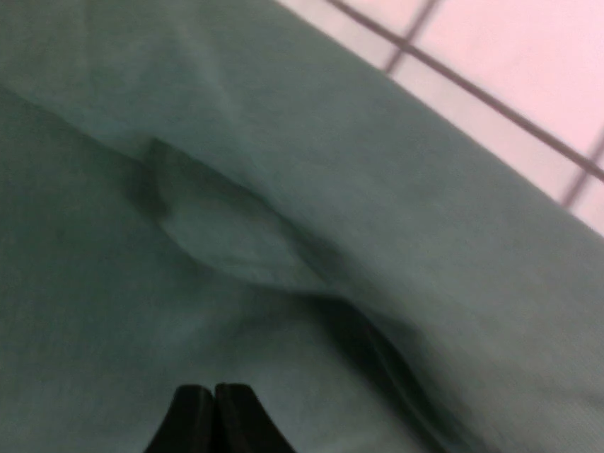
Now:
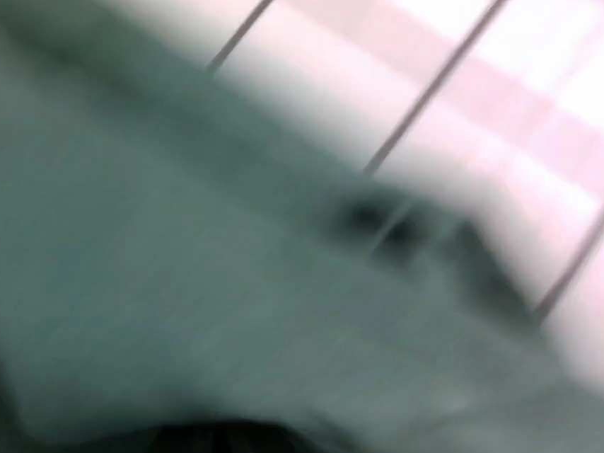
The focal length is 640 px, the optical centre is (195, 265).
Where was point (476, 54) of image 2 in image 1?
out of view
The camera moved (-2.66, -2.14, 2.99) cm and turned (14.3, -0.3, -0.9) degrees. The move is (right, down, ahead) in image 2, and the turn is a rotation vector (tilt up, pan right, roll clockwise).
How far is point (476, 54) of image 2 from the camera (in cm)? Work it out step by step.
In image 1: out of view, so can't triangulate
Depth by eye ≈ 14.6 cm
